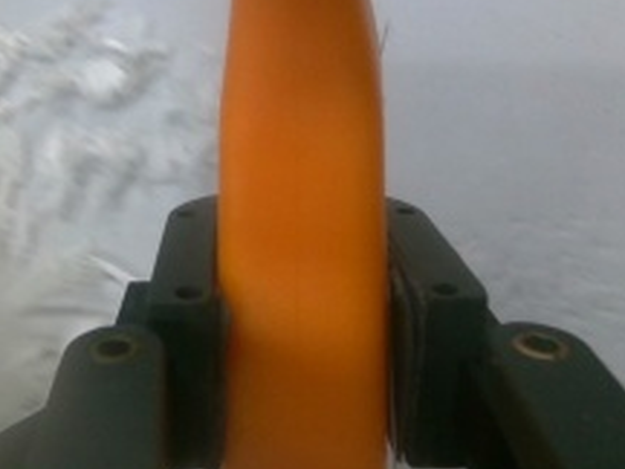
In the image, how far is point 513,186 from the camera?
21.4 centimetres

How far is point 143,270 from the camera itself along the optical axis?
227mm

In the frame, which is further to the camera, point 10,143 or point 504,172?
point 10,143

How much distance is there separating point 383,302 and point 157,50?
0.767 feet

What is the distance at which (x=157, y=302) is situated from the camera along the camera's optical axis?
0.245 ft

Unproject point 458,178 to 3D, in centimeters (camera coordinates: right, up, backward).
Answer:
(4.9, 1.9, -21.9)

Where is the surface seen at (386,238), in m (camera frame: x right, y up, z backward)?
(0.011, -0.001, -0.095)

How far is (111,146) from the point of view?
0.260m

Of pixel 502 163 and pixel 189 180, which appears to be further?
pixel 189 180

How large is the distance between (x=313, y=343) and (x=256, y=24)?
0.043 meters

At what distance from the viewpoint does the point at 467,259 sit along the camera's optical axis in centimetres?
20.5

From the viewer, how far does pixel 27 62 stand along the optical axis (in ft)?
0.984

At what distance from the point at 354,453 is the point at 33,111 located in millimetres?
258

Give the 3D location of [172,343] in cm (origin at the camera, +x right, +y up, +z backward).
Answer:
(-1.7, -1.3, -7.5)

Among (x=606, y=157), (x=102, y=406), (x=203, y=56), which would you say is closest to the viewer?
(x=102, y=406)

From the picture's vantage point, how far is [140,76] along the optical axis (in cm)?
27.7

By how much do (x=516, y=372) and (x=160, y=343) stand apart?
0.125ft

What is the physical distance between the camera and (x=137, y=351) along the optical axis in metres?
0.069

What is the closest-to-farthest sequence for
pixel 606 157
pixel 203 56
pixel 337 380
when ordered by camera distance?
pixel 337 380, pixel 606 157, pixel 203 56

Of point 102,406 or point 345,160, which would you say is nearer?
point 102,406

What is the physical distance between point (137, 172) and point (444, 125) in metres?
0.120

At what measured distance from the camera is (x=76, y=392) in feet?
0.201

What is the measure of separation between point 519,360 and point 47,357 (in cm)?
18.9
